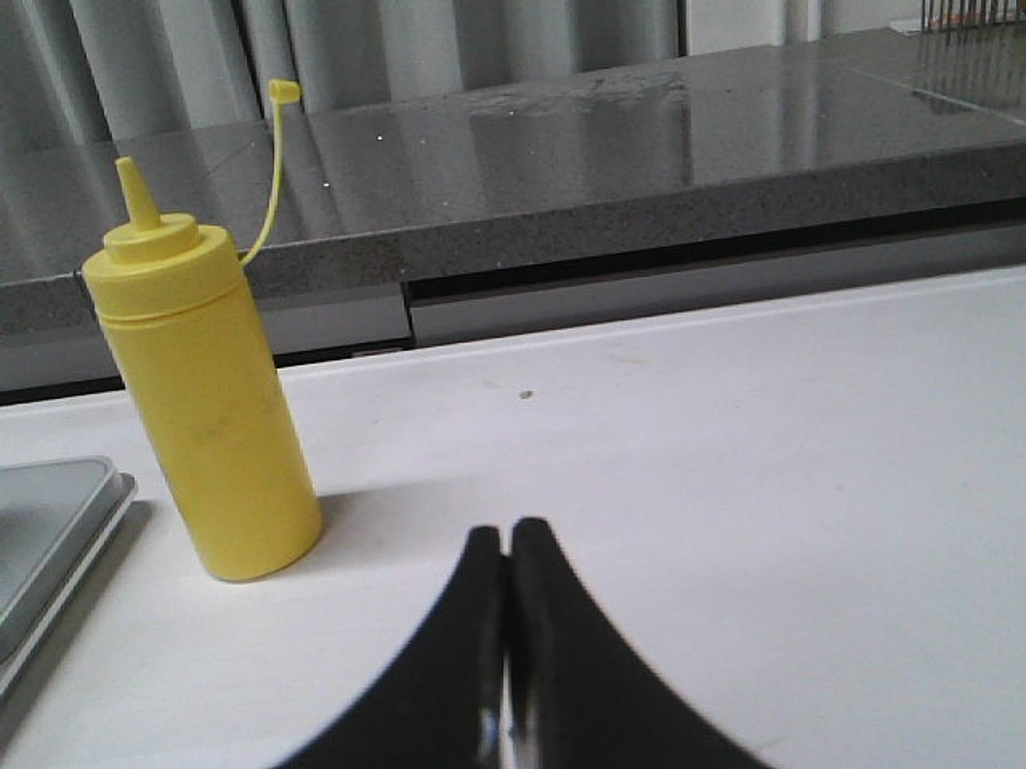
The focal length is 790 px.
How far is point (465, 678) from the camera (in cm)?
7.4
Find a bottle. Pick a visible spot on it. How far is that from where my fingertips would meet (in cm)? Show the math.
Where the fingertips would meet: pixel (528, 582), depth ≈ 11.7 cm
Bottle: pixel (169, 287), depth ≈ 31.3 cm
Forward = object depth − fingertip depth = 31.3 − 11.7 = 19.6 cm
Right of the fingertips ≈ -13.6 cm
Down from the fingertips ≈ -6.3 cm
Straight-line distance = √(forward² + right² + down²) = √(19.6² + (-13.6)² + (-6.3)²) = 24.7 cm
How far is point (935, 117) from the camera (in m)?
0.617
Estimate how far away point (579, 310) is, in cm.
60.0
